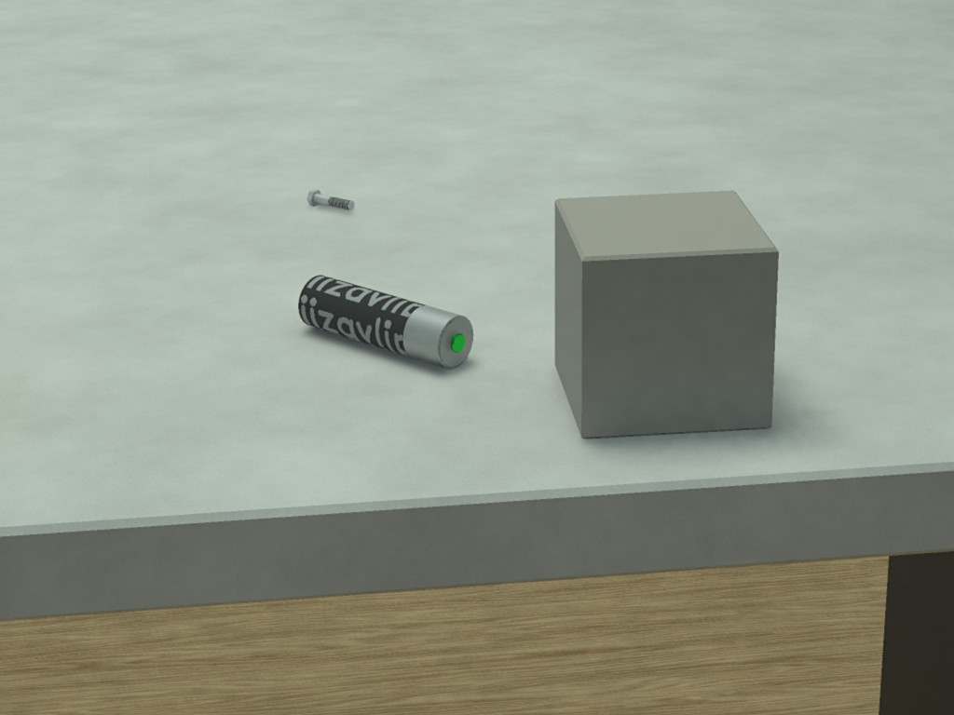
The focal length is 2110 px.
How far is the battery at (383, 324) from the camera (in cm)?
73.0
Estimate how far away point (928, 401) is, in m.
0.670
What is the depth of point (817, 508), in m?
0.626
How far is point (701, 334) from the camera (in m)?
0.637
